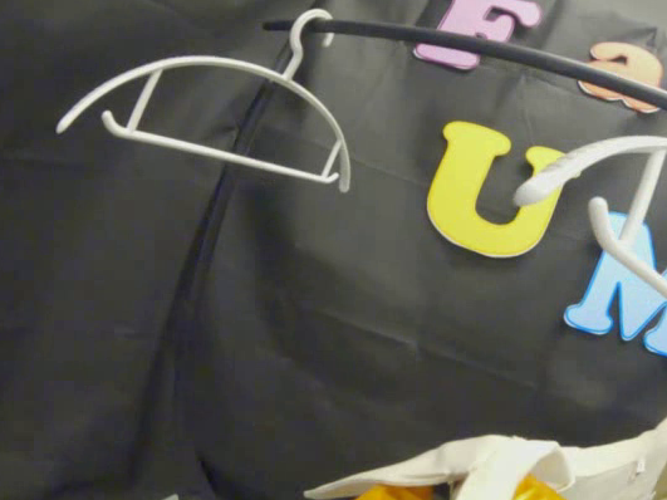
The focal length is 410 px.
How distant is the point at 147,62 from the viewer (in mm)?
736

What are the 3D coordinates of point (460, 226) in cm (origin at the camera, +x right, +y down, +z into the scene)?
(27.0, -5.8, 82.9)

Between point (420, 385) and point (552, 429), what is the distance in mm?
326

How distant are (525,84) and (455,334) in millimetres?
675

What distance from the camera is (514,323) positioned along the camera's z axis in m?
0.776

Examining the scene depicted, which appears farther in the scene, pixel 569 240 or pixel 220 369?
pixel 220 369

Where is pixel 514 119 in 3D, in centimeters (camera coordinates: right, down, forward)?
(39.0, -34.1, 79.5)

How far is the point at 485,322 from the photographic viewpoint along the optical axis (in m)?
0.795

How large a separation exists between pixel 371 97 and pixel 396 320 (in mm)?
588

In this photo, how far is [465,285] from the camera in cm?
81.0

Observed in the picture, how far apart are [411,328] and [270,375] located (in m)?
0.377

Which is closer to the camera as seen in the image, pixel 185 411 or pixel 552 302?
pixel 552 302

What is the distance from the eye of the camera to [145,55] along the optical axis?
2.367 ft

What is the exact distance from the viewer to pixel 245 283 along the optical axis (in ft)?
3.147

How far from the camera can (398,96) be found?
0.870m

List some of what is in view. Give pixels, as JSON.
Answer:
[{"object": "cream garment", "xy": [646, 476]}]

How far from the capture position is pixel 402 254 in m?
0.852
